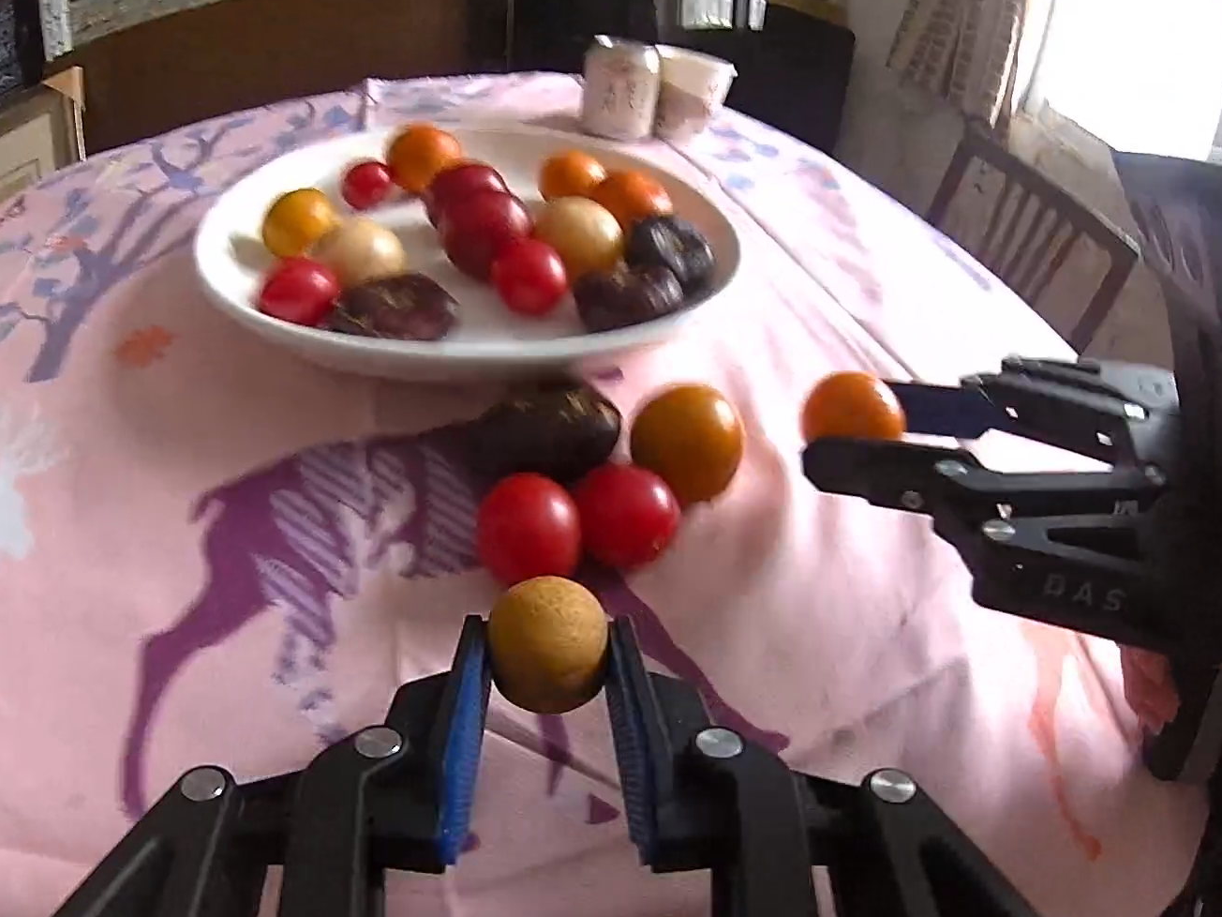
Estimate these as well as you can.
> From which side should air be blown at the dark wrinkled fruit near (404, 305) to move it toward the photo's middle, right or left?
left
> If this photo were mirrored side-to-side, on which side of centre would the dark wrinkled fruit near (404, 305) be: left or right?
right
